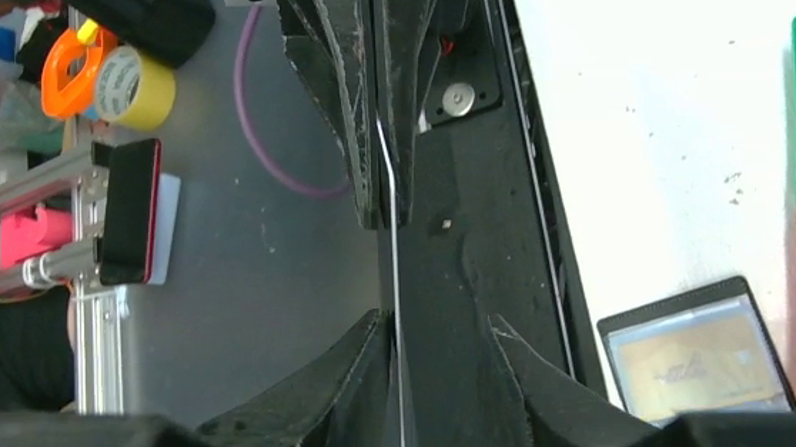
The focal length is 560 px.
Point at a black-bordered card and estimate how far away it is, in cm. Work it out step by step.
Position in the image: (692, 352)
Edge pixels: (619, 390), (770, 341)
Span in pixels = √((770 − 619)² + (390 − 341)²) = 159 px
Actual span ≈ 10.0 cm
Depth = focal length × actual span ÷ span in pixels = 560 × 10.0 ÷ 159 = 35.2 cm
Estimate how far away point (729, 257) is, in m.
0.378
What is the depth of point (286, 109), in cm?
56.8
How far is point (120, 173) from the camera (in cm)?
61.1
